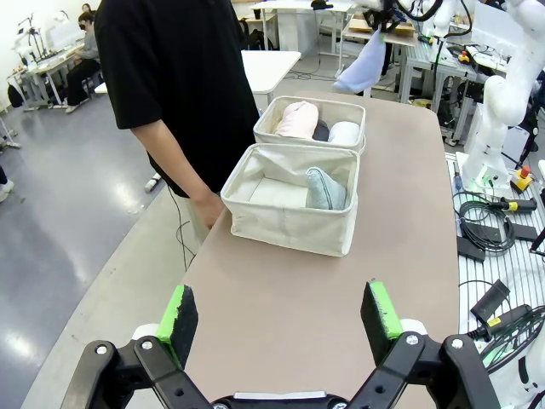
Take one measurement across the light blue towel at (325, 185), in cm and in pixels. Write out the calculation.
Real size ~ 7.0 cm
Edge pixels: (325, 208), (326, 173)
Apparent size = sqrt((326 - 325)**2 + (208 - 173)**2) = 35 px
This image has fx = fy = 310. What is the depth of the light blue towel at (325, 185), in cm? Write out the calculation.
Distance from the camera = focal length * real size / apparent size = 310 * 7.0 / 35 = 62.0 cm
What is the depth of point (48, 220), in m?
2.088
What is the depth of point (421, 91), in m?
2.549
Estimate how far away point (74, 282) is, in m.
1.669
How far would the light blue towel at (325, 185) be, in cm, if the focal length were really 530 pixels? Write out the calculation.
Distance from the camera = focal length * real size / apparent size = 530 * 7.0 / 35 = 106.0 cm
